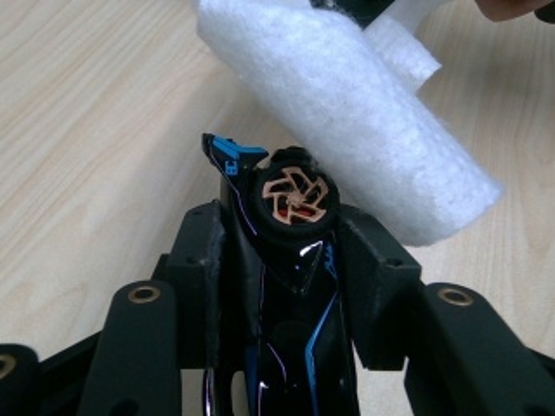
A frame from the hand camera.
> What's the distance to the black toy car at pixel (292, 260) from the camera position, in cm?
~8.7 centimeters.
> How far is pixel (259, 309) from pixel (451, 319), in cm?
~3.9 centimeters.
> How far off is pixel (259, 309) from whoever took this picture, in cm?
~8.5 centimeters.
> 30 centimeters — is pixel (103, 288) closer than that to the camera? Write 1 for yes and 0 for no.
1
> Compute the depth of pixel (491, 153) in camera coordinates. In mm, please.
~197 millimeters.
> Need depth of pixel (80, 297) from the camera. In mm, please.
~142 millimeters.
